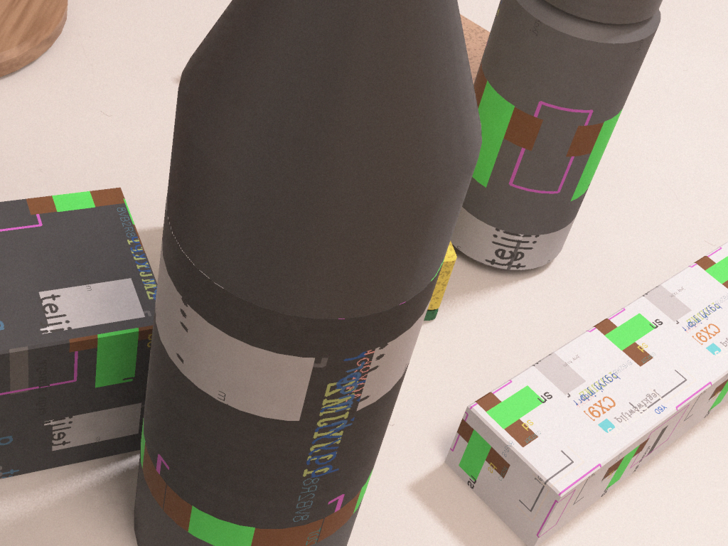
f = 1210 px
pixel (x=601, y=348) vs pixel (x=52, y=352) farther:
Pixel (x=601, y=348)
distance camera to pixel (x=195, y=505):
364 millimetres
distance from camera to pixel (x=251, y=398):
321 millimetres
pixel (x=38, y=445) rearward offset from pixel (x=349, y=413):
82 millimetres
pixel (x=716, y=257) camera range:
523 millimetres
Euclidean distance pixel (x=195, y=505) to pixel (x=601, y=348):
183 millimetres
